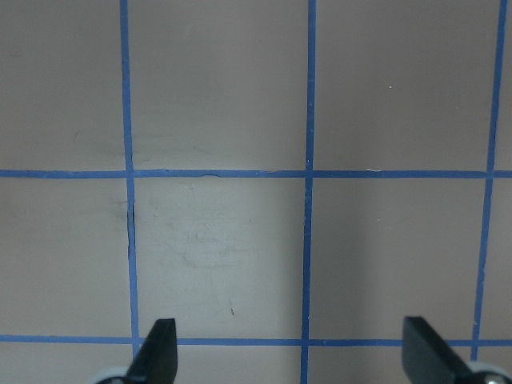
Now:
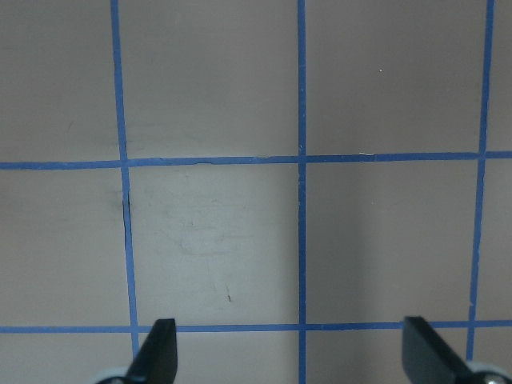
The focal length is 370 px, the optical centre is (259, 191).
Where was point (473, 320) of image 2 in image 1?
[476, 339]
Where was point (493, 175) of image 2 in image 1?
[500, 194]
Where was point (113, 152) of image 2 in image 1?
[119, 162]
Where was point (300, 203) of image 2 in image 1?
[306, 218]
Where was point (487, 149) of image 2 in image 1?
[495, 168]
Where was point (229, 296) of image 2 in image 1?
[232, 309]
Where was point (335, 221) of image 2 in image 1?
[341, 236]
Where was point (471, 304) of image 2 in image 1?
[475, 323]
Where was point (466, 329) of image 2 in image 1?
[469, 348]
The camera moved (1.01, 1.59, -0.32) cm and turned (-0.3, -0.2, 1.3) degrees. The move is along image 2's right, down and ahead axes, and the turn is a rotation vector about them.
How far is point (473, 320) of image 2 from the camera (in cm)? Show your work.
Same point in image 1: (476, 339)
Lens distortion: small
Corrected for the turn = (476, 339) rotated by (0.3, 0.2, -1.3) degrees = (481, 332)
Parallax in y = 332 - 320 = 12 px
Pixels from centre = 332 - 191 = 141 px
Depth = (focal length × move down - pixels from centre × move ahead) / parallax = (370 × 1.59 - 141 × (-0.32)) / 12 = (588.3 - (-45.12)) / 12 = 633.42 / 12 = 52.8 cm
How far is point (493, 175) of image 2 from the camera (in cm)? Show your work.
Same point in image 1: (500, 194)
Lens distortion: small
Corrected for the turn = (500, 194) rotated by (0.3, 0.2, -1.3) degrees = (502, 187)
Parallax in y = 187 - 175 = 12 px
Pixels from centre = 187 - 191 = -4 px
Depth = (focal length × move down - pixels from centre × move ahead) / parallax = (370 × 1.59 - (-4) × (-0.32)) / 12 = (588.3 - 1.28) / 12 = 587.02 / 12 = 48.9 cm
